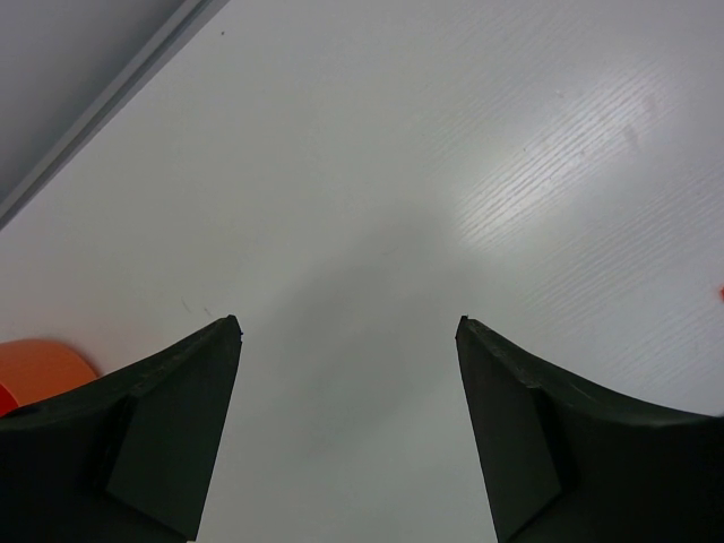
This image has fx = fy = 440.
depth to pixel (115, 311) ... 0.42 meters.
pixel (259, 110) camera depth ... 0.37 meters.
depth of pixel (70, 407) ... 0.08 meters.
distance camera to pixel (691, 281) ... 0.33 meters.
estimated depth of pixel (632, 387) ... 0.34 meters.
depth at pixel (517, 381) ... 0.09 meters.
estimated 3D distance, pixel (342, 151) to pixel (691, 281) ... 0.29 meters.
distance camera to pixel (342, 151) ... 0.37 meters.
